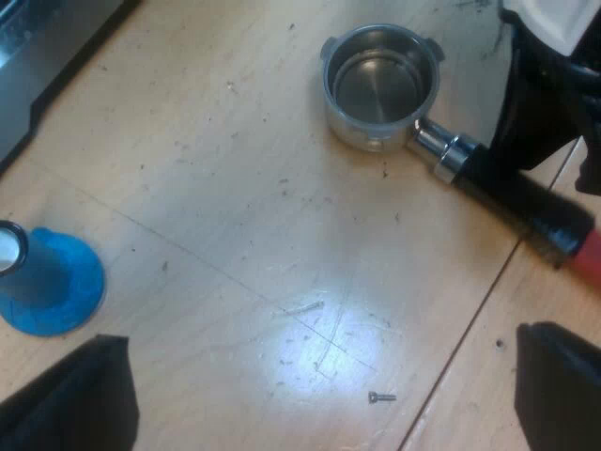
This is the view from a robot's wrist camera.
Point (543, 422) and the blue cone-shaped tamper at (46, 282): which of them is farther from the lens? The blue cone-shaped tamper at (46, 282), it's more distant.
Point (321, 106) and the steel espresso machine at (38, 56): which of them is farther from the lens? Point (321, 106), it's more distant.
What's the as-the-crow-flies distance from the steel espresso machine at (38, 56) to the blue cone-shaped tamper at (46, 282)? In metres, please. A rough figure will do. Straight line: 0.11 m.
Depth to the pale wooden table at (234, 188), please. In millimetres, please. It's about 308 mm away.
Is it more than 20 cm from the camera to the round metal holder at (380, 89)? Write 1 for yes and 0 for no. 1
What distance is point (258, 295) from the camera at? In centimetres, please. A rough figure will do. Estimated at 29 cm.
